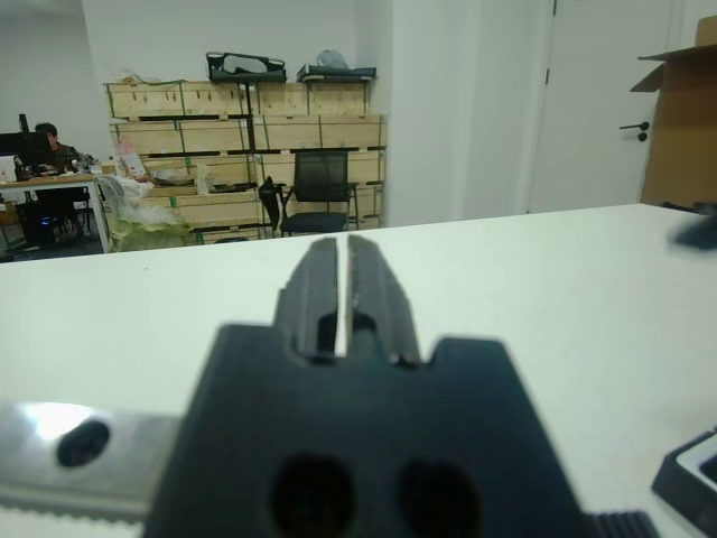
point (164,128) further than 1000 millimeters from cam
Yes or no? Yes
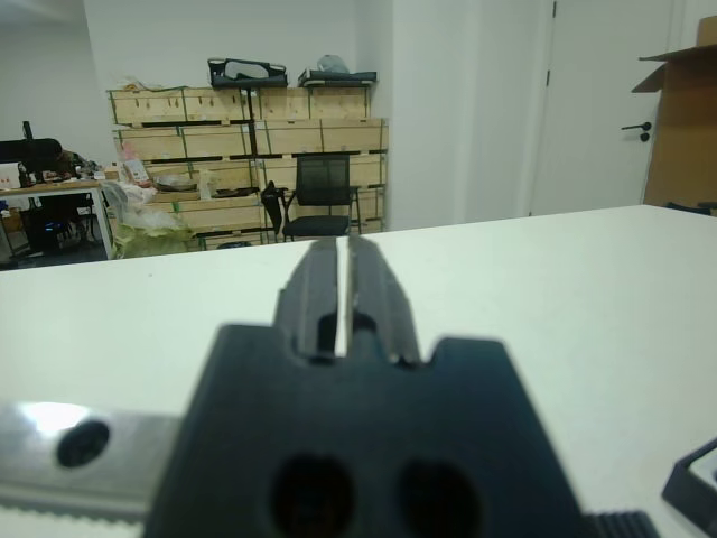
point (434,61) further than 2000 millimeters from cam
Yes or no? Yes
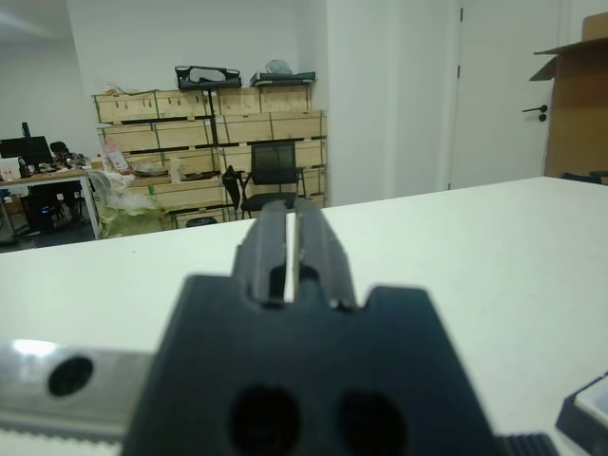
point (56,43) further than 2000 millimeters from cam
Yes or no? Yes
